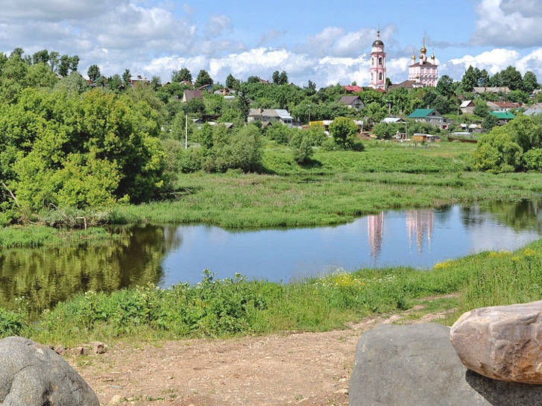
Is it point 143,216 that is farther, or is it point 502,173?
point 502,173

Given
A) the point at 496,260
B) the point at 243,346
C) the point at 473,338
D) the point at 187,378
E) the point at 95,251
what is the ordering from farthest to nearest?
1. the point at 95,251
2. the point at 496,260
3. the point at 243,346
4. the point at 187,378
5. the point at 473,338

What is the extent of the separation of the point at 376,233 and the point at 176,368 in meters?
29.7

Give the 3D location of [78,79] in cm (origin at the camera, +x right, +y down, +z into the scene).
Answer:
(-2266, -1457, 7706)

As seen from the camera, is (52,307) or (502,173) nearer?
(52,307)

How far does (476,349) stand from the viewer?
225 inches

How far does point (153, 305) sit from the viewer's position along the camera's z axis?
14.9 m

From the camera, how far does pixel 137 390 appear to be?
9747 millimetres

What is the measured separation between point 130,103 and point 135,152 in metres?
10.1

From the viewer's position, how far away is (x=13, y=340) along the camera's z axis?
6482mm

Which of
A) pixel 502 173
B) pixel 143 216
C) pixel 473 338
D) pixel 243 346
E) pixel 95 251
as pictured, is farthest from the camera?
pixel 502 173

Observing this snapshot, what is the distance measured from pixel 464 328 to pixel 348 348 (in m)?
6.05

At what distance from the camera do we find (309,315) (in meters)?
14.8

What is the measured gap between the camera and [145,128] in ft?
180

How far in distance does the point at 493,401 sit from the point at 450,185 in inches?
2477

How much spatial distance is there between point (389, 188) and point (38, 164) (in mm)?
33093

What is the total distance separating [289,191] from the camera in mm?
57739

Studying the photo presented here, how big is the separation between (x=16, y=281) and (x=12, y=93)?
1257 inches

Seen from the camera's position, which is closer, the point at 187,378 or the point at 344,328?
the point at 187,378

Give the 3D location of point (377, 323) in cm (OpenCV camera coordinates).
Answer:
(231, 263, 1445)

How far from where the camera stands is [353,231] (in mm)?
40460

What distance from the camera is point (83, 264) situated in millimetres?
29831

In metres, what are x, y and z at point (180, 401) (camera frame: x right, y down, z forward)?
(-1.27, 2.79, 9.15)
